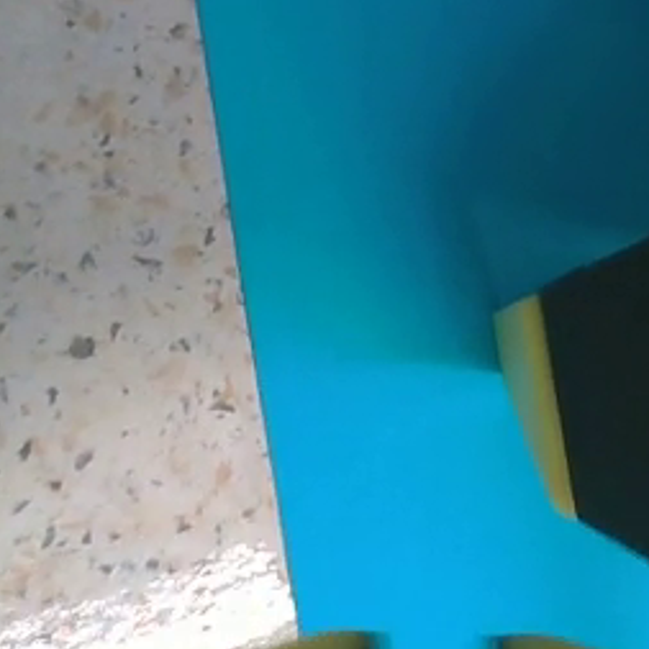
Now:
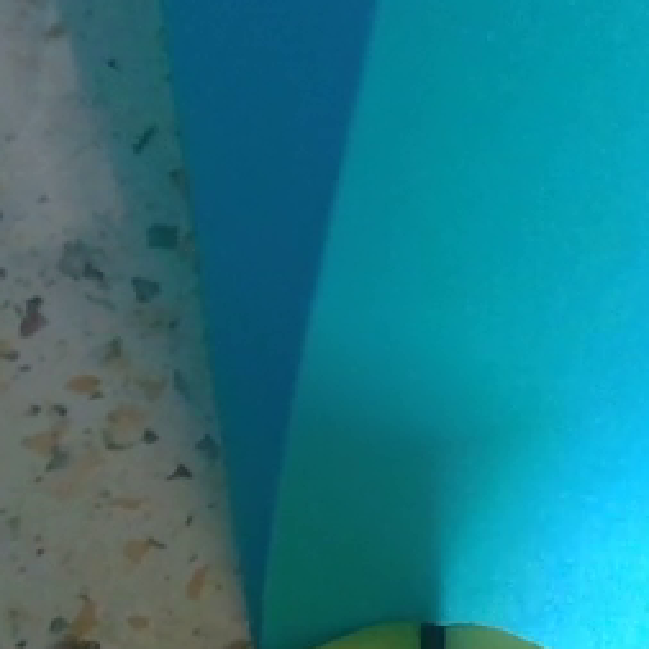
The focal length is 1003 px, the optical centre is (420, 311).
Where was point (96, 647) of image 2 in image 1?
[232, 408]
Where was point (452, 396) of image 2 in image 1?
[393, 291]
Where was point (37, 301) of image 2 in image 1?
[211, 229]
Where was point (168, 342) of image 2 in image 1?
[264, 253]
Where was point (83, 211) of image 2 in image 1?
[230, 189]
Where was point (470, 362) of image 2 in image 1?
[400, 274]
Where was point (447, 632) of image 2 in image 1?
on the gripper
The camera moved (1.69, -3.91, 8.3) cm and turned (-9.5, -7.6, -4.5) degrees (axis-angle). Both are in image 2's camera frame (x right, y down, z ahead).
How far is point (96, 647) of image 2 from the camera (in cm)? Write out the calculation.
Match in image 1: (232, 408)
Lens distortion: small
With the camera's turn undone = (232, 408) rotated by (9.5, 7.6, 4.5) degrees = (367, 231)
Parallax in y = 231 − 647 = -416 px
Pixels from centre = 231 − 311 = -80 px
Depth = (focal length × move down − pixels from centre × move ahead) / parallax = (1003 × (-3.91) − (-80) × 8.3) / (-416) = (-3921.73 − (-664)) / (-416) = -3257.73 / (-416) = 7.8 cm
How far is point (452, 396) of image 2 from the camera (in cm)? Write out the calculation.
Match in image 1: (393, 291)
Lens distortion: small
With the camera's turn undone = (393, 291) rotated by (9.5, 7.6, 4.5) degrees = (536, 125)
Parallax in y = 125 − 396 = -271 px
Pixels from centre = 125 − 311 = -186 px
Depth = (focal length × move down − pixels from centre × move ahead) / parallax = (1003 × (-3.91) − (-186) × 8.3) / (-271) = (-3921.73 − (-1543.8)) / (-271) = -2377.93 / (-271) = 8.8 cm
